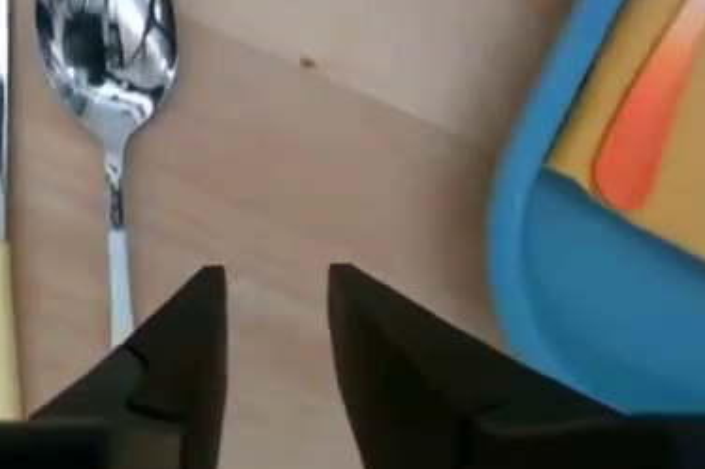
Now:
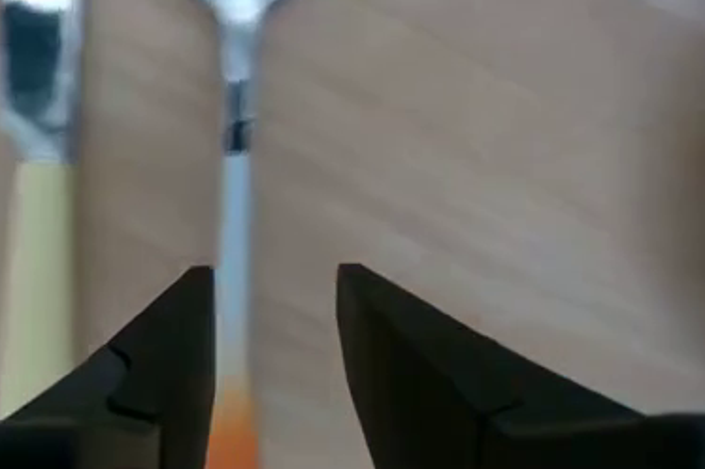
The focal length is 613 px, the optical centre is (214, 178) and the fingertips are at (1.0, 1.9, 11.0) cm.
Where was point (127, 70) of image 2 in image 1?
[41, 177]
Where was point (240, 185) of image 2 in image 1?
[121, 250]
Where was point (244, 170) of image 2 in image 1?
[123, 241]
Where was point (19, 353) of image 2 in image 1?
out of view
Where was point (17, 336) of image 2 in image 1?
out of view
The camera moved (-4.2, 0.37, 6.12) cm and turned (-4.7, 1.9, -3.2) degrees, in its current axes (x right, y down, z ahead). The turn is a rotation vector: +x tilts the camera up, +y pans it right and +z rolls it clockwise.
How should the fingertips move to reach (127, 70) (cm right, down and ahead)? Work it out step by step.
In image 1: (41, 177)
Lens distortion: small
With the camera's turn undone = (41, 177) rotated by (4.7, -1.9, 3.2) degrees = (20, 116)
Parallax in x = 20 - 127 = -107 px
Pixels from centre = 20 - 214 = -194 px
Depth = (focal length * move right - pixels from centre * move ahead) / parallax = (613 * (-4.2) - (-194) * 6.12) / (-107) = (-2574.6 - (-1187.28)) / (-107) = -1387.32 / (-107) = 13.0 cm
Right of the camera = (x - centre x) * depth / focal length = (127 - 214) * 13.0 / 613 = -1.8 cm
Down from the camera = (y - centre y) * depth / focal length = (70 - 178) * 13.0 / 613 = -2.3 cm
From the fingertips = (right, down, depth) - fingertips = (-1.8, -2.3, 13.0) - (1.0, 1.9, 11.0) = (-2.8, -4.2, 2.0) cm
Between the fingers? no
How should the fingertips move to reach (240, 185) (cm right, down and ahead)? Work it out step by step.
In image 1: (121, 250)
Lens distortion: small
With the camera's turn undone = (121, 250) rotated by (4.7, -1.9, 3.2) degrees = (98, 194)
Parallax in x = 98 - 240 = -142 px
Pixels from centre = 98 - 214 = -116 px
Depth = (focal length * move right - pixels from centre * move ahead) / parallax = (613 * (-4.2) - (-116) * 6.12) / (-142) = (-2574.6 - (-709.92)) / (-142) = -1864.68 / (-142) = 13.1 cm
Right of the camera = (x - centre x) * depth / focal length = (240 - 214) * 13.1 / 613 = 0.6 cm
Down from the camera = (y - centre y) * depth / focal length = (185 - 178) * 13.1 / 613 = 0.1 cm
From the fingertips = (right, down, depth) - fingertips = (0.6, 0.1, 13.1) - (1.0, 1.9, 11.0) = (-0.4, -1.8, 2.1) cm
Between the fingers? no
